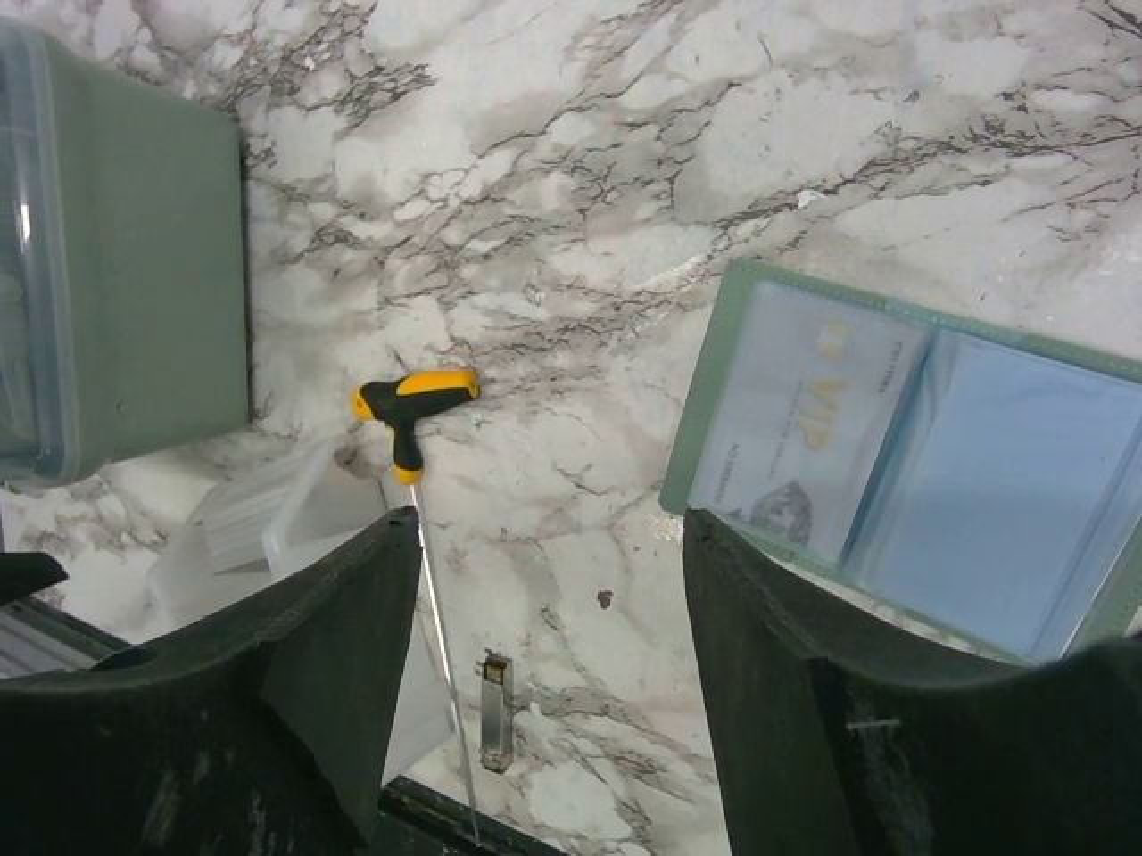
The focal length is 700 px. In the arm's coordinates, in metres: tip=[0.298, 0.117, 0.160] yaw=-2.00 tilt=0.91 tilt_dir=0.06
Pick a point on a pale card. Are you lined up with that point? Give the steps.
Pale card: pixel (802, 416)
Going straight down, the gripper lands at: (752, 452)
Offset right in the picture ≈ 0.018 m
Offset up in the picture ≈ 0.015 m
Picture right, in the arm's axes = (cos(yaw), sin(yaw)) = (cos(-2.00), sin(-2.00)) = (-0.416, -0.909)
Picture up, in the arm's axes = (-sin(yaw), cos(yaw)) = (0.909, -0.416)
Move = offset right · picture right + offset up · picture up = 0.018 · (-0.416, -0.909) + 0.015 · (0.909, -0.416) = (0.006, -0.023) m
Target = tip + move = (0.298, 0.117) + (0.006, -0.023) = (0.304, 0.094) m
Length of the move = √(0.006² + (-0.023)²) = 0.024 m
Lined up (within 0.02 m)? 0.024 ≥ 0.02, so no
